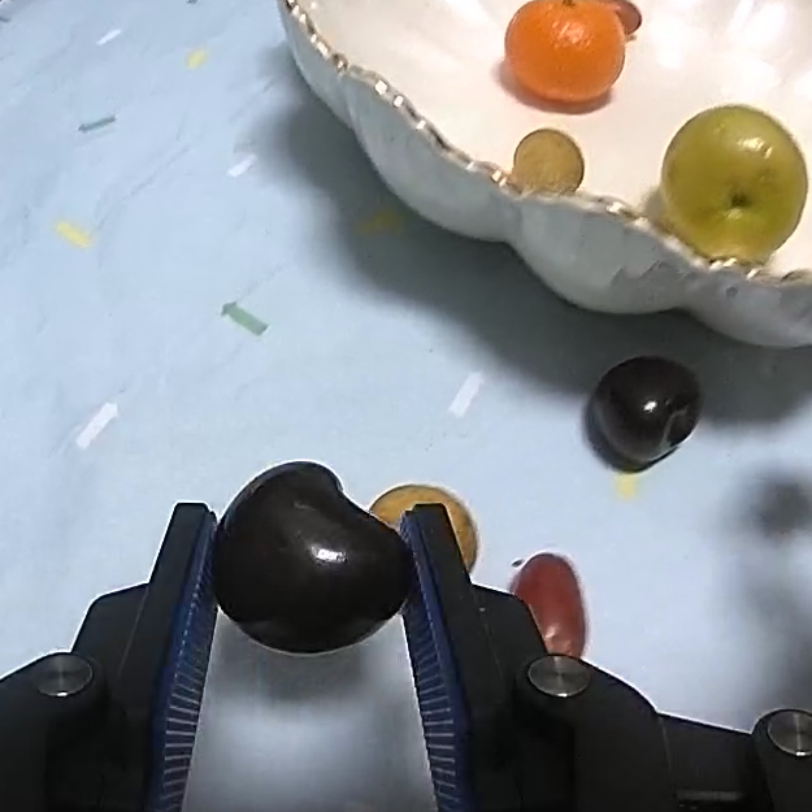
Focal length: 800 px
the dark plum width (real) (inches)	1.1
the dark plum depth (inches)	4.1
